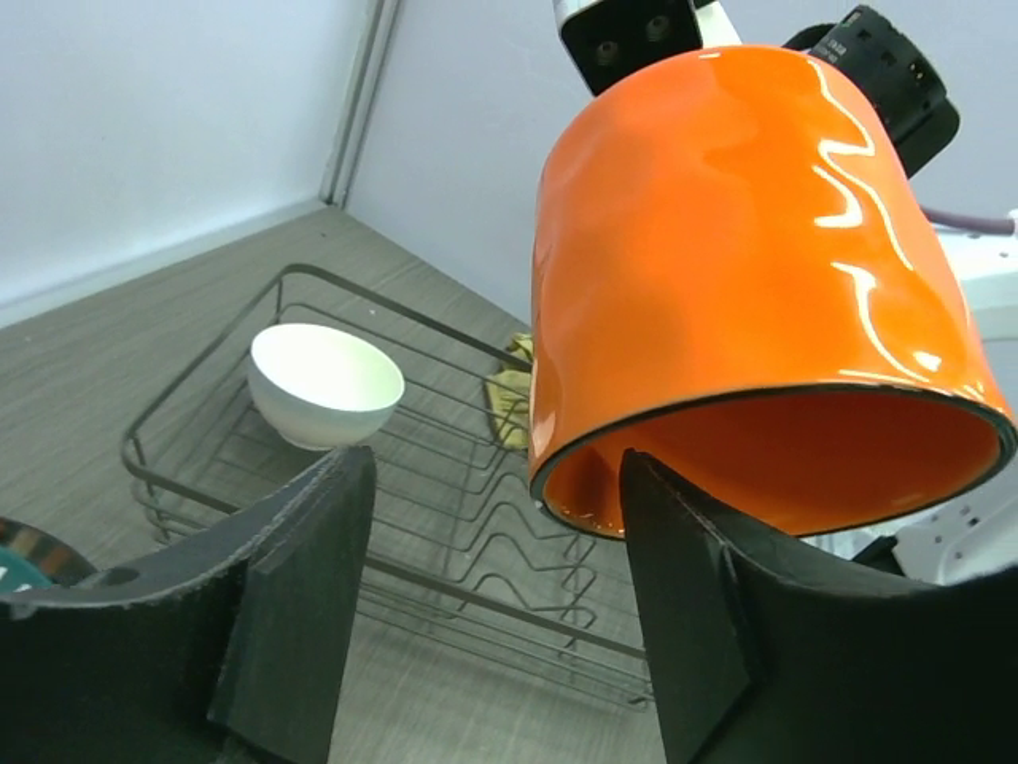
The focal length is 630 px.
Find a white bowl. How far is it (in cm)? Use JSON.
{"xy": [326, 389], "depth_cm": 45.3}
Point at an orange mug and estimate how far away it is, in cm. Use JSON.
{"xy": [754, 322], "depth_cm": 9.4}
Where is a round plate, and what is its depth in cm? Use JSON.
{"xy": [37, 561], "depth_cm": 34.2}
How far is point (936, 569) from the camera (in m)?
0.462
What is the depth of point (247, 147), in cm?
69.1
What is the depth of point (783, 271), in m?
0.096
